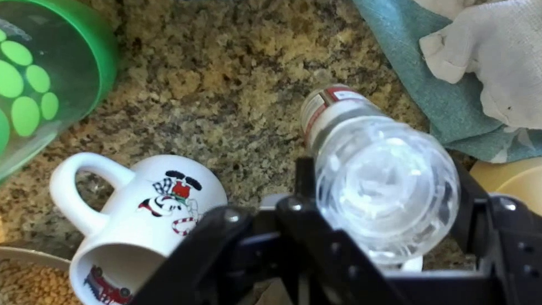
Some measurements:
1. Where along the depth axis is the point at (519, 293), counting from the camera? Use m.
Roughly 0.077 m from the viewpoint.
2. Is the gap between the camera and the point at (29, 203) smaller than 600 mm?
Yep.
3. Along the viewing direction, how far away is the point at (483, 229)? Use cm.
It's roughly 11.9 cm from the lens.
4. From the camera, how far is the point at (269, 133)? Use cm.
About 34.6 cm from the camera.
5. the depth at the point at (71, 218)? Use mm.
Somewhere near 285 mm.
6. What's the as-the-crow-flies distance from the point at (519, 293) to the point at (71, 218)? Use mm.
Just about 277 mm.
